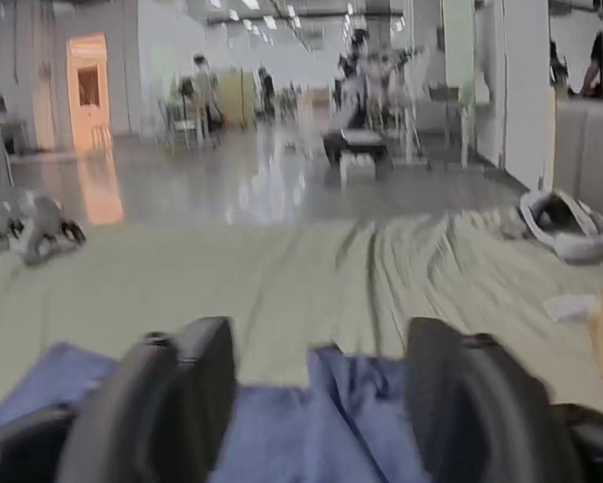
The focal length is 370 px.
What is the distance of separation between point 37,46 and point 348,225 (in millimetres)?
7753

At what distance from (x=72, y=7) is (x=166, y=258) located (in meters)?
7.843

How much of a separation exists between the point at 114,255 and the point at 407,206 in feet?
7.289

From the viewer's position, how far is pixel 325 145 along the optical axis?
4056 mm

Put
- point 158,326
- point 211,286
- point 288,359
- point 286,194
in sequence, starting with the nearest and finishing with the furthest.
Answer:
point 288,359 → point 158,326 → point 211,286 → point 286,194

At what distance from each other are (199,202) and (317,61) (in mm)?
4576

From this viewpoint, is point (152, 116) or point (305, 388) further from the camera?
point (152, 116)

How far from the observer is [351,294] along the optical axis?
2.282ft

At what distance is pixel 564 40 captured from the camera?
5.475 metres

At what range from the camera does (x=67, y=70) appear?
5884 millimetres

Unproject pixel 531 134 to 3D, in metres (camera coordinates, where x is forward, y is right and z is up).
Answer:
(2.453, 1.827, 0.785)

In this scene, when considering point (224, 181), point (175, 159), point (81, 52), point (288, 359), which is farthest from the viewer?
point (81, 52)

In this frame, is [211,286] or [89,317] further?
[211,286]

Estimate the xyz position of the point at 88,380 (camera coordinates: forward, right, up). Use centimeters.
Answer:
(47.5, -31.5, -21.9)

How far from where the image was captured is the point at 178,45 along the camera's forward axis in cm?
643.0

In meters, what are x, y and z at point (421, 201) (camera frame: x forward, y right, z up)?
(2.757, 0.938, 0.295)

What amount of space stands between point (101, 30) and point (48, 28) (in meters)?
1.340

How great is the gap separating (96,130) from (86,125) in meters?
0.315

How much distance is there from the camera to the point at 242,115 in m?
6.568

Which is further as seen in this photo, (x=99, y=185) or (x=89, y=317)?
(x=99, y=185)

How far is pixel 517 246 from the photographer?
2.611 ft

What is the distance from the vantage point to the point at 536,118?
2302mm

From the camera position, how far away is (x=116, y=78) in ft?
19.839
